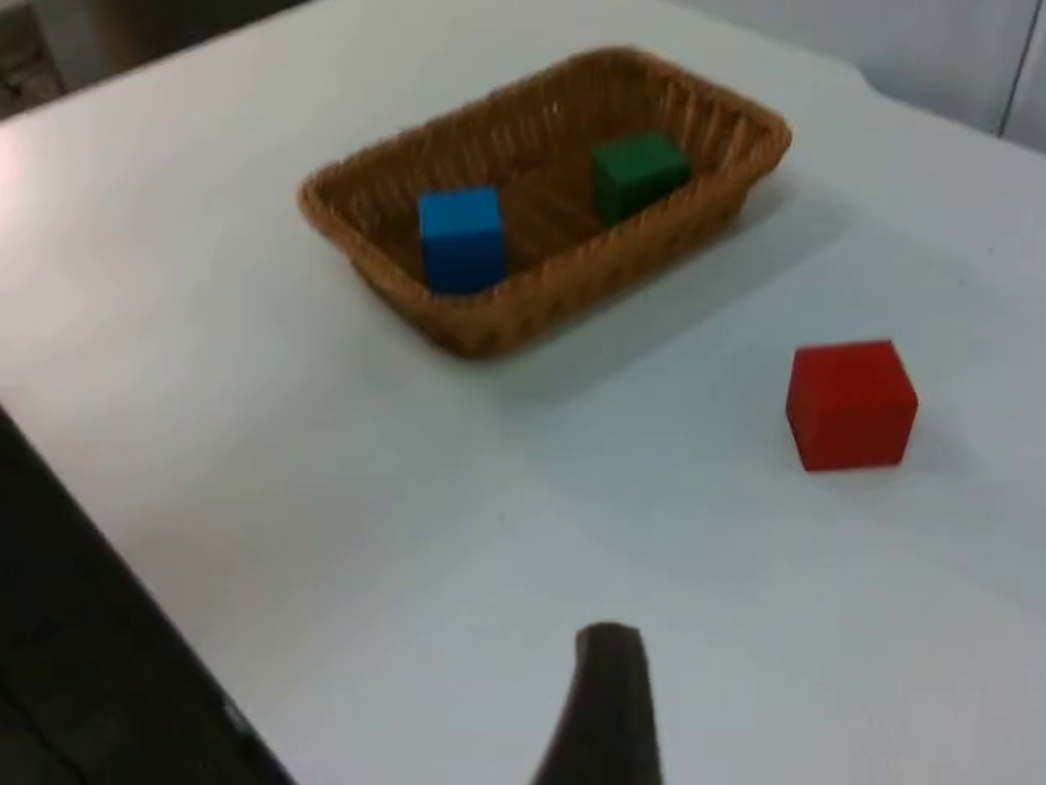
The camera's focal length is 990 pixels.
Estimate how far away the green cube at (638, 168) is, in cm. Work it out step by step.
Actual span ~ 6.1 cm
Endpoints: (593, 191), (678, 149)
Apparent span = sqrt((678 - 593)**2 + (191 - 149)**2) = 95 px
Distance = focal length * actual span / apparent span = 990 * 6.1 / 95 = 63.6 cm
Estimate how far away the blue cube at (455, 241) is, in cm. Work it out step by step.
Actual span ~ 5.1 cm
Endpoints: (421, 245), (504, 237)
Apparent span = sqrt((504 - 421)**2 + (245 - 237)**2) = 83 px
Distance = focal length * actual span / apparent span = 990 * 5.1 / 83 = 60.8 cm
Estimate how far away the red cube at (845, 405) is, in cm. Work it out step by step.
Actual span ~ 6.9 cm
Endpoints: (786, 410), (917, 400)
Apparent span = sqrt((917 - 786)**2 + (410 - 400)**2) = 131 px
Distance = focal length * actual span / apparent span = 990 * 6.9 / 131 = 52.1 cm
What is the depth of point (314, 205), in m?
0.627
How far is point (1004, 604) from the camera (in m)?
0.464
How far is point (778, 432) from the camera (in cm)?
54.9
